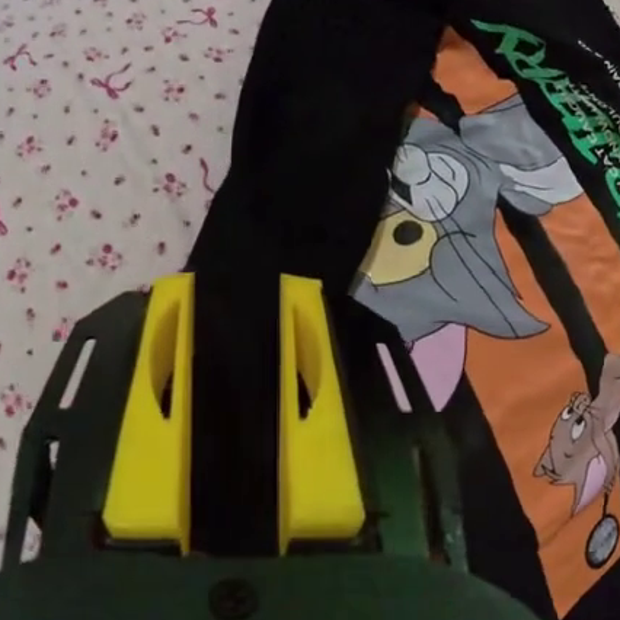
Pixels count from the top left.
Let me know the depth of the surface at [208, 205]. It's about 22.5 cm away.
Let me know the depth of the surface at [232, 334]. It's about 20.9 cm away.
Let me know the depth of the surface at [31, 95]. It's about 21.9 cm away.
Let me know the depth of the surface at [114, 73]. It's about 23.4 cm away.
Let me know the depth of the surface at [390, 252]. It's about 23.7 cm away.
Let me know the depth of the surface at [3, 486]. It's about 17.1 cm away.
